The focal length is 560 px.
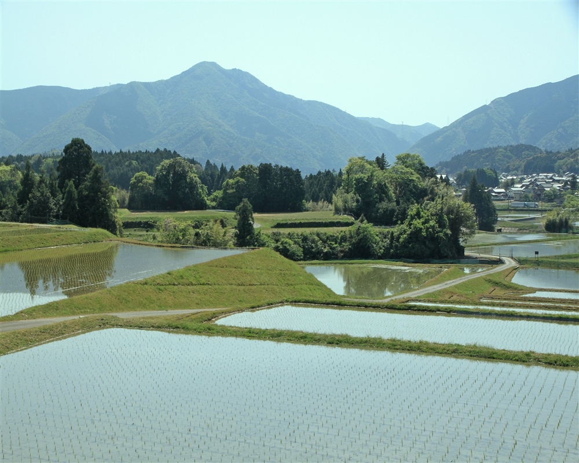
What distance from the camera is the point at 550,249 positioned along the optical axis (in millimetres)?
77250

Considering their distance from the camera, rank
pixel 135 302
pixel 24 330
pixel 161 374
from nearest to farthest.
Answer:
pixel 161 374 < pixel 24 330 < pixel 135 302

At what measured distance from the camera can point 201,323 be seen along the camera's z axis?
2681 centimetres

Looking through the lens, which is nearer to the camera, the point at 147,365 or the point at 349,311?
the point at 147,365

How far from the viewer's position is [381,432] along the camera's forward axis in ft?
45.8

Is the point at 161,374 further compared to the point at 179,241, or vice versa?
the point at 179,241

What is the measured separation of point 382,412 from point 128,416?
6.81m

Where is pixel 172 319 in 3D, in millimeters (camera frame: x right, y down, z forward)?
(-5812, 4348, 27734)

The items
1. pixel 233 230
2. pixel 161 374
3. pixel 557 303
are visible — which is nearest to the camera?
pixel 161 374

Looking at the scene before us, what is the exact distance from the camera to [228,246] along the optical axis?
5988 centimetres

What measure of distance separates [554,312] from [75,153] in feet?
181

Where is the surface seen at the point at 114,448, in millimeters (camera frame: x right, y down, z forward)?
(-4039, 5017, 12945)

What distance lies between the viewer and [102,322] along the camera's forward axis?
25281 mm

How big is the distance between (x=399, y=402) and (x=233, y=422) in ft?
16.0

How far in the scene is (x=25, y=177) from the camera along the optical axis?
6250cm

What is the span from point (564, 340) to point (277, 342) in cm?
1309

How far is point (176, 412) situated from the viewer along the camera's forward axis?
1507cm

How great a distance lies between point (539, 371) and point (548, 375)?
45 centimetres

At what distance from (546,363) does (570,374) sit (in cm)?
139

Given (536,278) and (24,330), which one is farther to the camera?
(536,278)

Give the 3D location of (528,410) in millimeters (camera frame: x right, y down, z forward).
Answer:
(6676, 4981, 15602)

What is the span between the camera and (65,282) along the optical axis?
32.3 meters

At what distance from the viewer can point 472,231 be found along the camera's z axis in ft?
253
